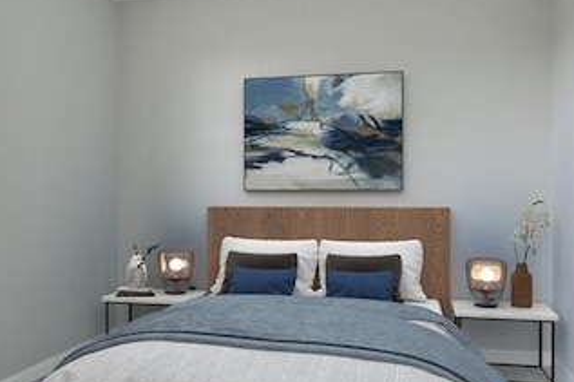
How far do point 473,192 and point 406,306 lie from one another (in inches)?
51.9

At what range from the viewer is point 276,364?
236cm

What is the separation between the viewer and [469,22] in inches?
166

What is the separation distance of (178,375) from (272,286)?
4.78 ft

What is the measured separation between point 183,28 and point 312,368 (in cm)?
332

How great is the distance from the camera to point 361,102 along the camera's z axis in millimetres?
4383

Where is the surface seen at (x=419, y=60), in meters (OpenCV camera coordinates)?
(0.98, -0.97, 4.33)

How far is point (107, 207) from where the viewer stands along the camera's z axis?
4.79 meters

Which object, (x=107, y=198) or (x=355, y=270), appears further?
(x=107, y=198)

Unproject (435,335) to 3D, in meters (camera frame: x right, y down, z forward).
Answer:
(0.69, 0.67, 2.71)

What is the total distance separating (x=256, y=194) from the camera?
464 centimetres

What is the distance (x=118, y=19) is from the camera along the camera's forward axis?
16.1 feet

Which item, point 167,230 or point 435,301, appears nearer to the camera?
point 435,301

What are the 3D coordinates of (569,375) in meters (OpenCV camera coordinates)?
(1.77, 1.16, 3.63)

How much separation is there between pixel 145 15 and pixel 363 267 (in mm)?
2769

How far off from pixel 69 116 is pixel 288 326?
248cm

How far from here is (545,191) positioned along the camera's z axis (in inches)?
163

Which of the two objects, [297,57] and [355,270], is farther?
[297,57]

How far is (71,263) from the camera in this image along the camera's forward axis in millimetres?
4306

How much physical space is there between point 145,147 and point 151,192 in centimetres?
37

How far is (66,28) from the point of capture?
13.8ft
